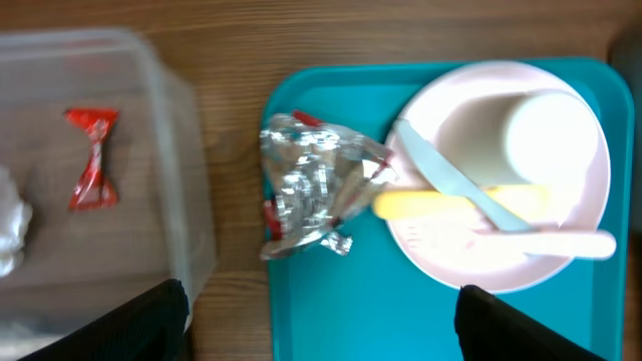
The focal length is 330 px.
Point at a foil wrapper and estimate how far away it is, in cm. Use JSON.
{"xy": [328, 170], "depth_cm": 24.6}
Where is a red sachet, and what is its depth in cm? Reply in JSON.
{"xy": [94, 192], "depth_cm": 27.9}
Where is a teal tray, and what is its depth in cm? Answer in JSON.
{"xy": [362, 309], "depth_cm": 29.1}
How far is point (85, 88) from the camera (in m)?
0.261
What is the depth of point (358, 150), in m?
0.249
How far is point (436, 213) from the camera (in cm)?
27.7
